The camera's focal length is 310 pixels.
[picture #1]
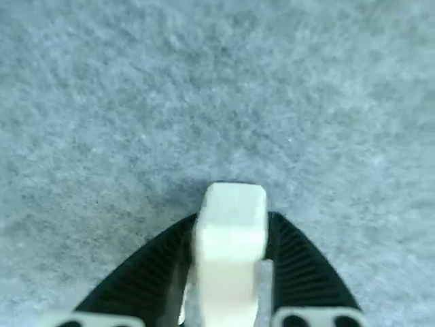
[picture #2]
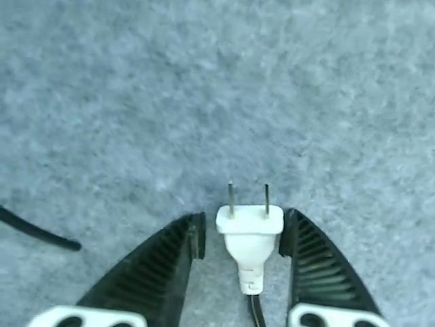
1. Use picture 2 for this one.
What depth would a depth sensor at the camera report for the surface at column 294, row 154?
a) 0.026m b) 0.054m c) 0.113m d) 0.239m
c) 0.113m
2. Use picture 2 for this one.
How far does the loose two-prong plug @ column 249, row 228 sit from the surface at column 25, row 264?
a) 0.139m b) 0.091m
b) 0.091m
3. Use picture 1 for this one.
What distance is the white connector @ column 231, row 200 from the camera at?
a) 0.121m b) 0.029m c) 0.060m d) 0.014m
a) 0.121m
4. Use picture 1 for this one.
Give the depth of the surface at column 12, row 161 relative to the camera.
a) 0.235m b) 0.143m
b) 0.143m
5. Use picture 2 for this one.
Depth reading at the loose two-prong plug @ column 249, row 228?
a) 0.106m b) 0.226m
a) 0.106m
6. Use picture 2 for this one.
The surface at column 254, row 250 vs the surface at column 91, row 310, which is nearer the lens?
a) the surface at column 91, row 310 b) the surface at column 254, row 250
a) the surface at column 91, row 310
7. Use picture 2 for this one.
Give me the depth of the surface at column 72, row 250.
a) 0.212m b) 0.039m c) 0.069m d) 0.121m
d) 0.121m
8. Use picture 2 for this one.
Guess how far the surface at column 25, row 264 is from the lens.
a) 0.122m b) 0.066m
a) 0.122m
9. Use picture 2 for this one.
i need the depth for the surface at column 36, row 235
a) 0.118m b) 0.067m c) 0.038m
a) 0.118m
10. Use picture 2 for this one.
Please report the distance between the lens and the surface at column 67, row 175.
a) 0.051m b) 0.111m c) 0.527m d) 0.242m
b) 0.111m
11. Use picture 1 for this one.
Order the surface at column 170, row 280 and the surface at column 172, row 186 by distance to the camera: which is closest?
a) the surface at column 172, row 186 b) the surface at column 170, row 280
b) the surface at column 170, row 280
